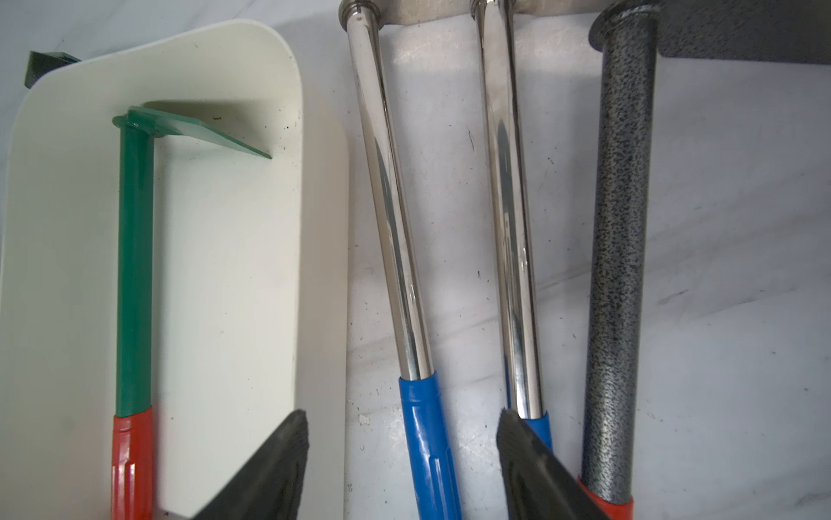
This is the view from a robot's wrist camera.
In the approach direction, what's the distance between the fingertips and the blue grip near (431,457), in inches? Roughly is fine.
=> 2 inches
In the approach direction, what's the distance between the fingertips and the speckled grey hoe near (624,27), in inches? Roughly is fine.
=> 5 inches
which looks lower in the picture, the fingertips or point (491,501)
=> Point (491,501)
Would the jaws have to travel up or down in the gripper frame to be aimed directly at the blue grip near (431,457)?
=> Down
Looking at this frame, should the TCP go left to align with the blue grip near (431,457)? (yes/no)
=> No
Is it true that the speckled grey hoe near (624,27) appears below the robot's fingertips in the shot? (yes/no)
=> No
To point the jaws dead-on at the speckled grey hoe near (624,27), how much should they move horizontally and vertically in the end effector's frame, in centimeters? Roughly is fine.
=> Right: 11 centimeters and up: 12 centimeters
